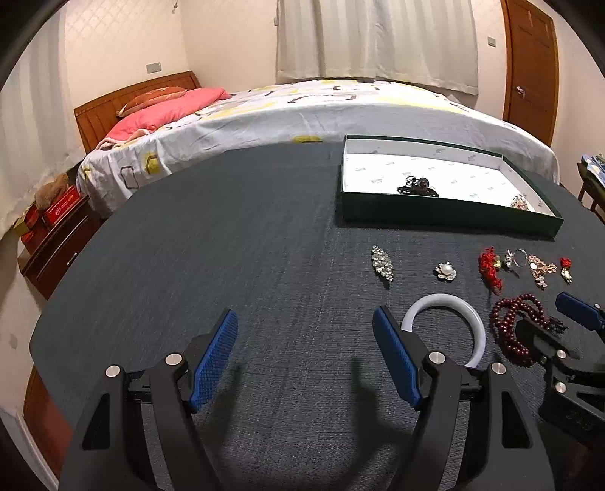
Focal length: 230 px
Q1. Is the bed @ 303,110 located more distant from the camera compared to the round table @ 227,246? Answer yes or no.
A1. Yes

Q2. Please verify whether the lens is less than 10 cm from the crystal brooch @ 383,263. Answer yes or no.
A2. No

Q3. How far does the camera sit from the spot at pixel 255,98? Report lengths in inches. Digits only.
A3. 36.7

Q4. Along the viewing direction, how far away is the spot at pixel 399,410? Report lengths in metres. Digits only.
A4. 0.110

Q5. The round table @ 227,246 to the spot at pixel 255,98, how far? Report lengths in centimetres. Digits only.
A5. 103.1

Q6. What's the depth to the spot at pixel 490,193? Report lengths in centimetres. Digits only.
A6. 26.7

